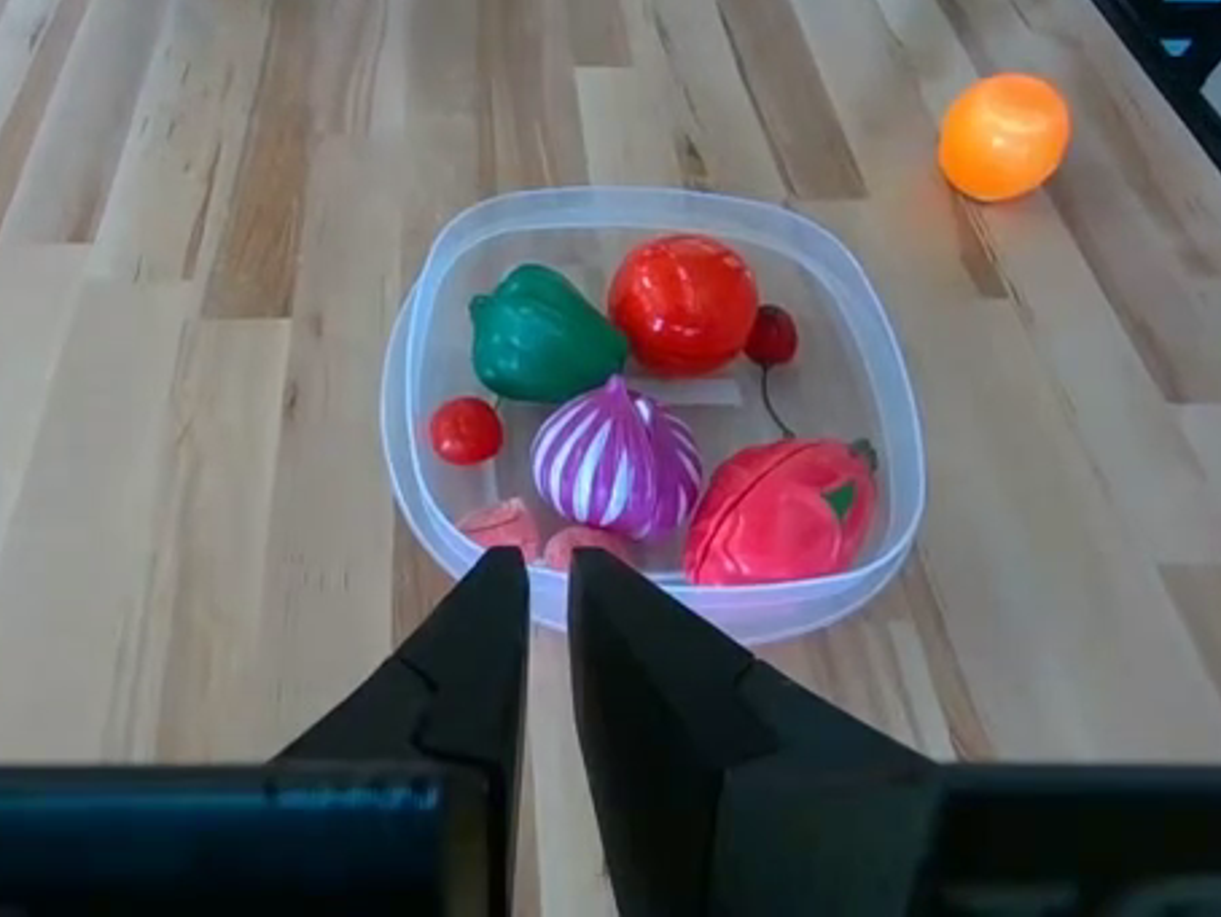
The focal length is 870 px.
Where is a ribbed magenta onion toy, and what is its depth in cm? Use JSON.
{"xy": [617, 455], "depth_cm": 28.2}
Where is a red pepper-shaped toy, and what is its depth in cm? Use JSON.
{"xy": [783, 512], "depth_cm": 26.6}
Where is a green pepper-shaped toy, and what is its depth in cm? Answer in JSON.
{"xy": [541, 332], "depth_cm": 30.8}
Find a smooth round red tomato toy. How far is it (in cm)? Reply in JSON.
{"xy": [684, 299], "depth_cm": 31.0}
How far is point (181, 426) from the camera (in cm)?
33.4
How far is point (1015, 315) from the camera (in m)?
0.378
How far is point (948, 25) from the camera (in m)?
0.506
